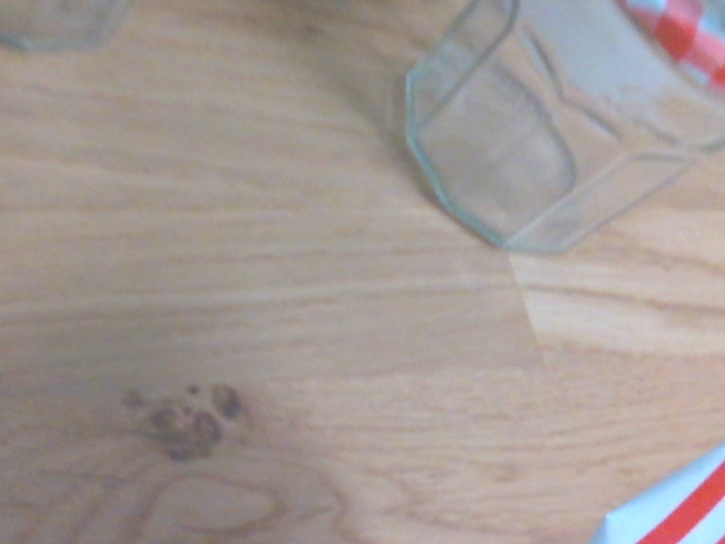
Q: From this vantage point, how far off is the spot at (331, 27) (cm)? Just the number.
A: 32.6
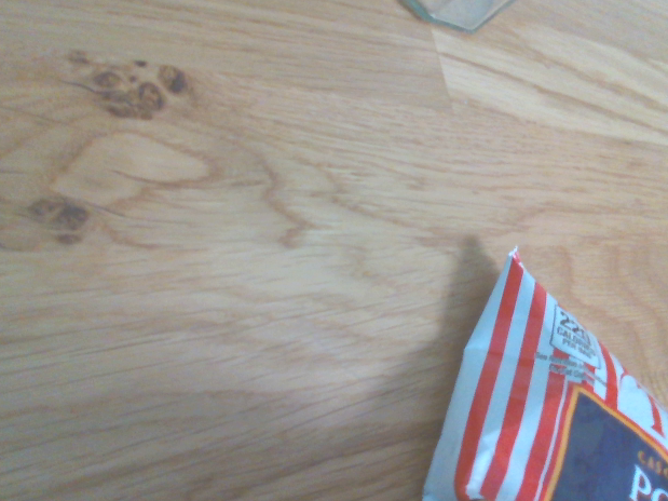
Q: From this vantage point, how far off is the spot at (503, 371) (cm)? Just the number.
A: 16.7
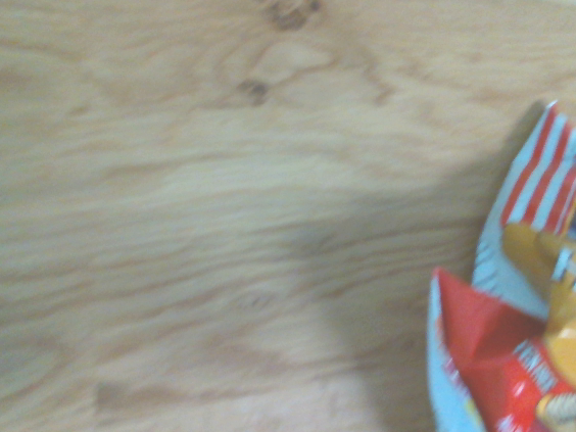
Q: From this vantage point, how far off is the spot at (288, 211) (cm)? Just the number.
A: 22.8
